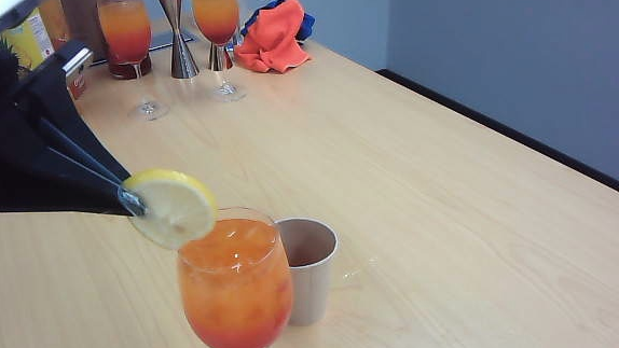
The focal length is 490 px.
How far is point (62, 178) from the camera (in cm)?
25.1
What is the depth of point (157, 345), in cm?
49.9
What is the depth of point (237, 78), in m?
1.00
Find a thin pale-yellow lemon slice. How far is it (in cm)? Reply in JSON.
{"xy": [172, 206], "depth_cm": 27.3}
